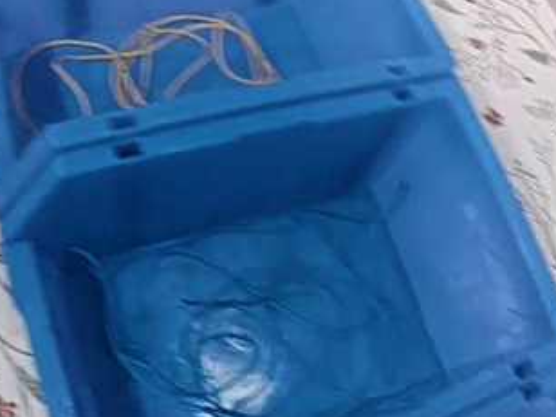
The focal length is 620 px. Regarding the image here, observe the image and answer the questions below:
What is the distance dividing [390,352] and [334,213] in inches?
3.61

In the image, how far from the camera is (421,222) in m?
0.349

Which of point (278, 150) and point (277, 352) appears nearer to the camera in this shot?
point (278, 150)

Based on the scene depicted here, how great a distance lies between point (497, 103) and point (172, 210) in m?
0.280

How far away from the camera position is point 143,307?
332 millimetres

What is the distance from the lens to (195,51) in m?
0.398

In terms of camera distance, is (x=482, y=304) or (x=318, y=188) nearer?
(x=482, y=304)

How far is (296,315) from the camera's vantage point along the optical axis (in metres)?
0.350

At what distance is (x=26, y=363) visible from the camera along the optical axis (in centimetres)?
30.8

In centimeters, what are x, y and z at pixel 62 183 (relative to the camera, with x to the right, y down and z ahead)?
(-8.8, -1.0, 24.2)

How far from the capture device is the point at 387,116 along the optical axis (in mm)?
297

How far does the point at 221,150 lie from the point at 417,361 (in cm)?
18.2

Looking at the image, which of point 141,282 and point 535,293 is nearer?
point 535,293

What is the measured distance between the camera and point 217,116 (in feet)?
0.856

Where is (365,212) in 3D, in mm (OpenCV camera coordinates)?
(55, 2, 385)

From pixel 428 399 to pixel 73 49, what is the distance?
0.993 ft

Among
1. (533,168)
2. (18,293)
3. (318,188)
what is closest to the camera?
(18,293)

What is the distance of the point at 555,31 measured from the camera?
20.06 inches

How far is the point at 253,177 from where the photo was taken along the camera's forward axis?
1.023 feet

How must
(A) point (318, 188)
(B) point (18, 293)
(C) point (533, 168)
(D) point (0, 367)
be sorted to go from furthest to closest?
(C) point (533, 168) → (A) point (318, 188) → (D) point (0, 367) → (B) point (18, 293)

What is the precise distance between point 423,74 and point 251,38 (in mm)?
156

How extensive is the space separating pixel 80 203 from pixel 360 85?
139 mm

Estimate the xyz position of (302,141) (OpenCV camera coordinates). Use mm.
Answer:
(12, -32, 291)
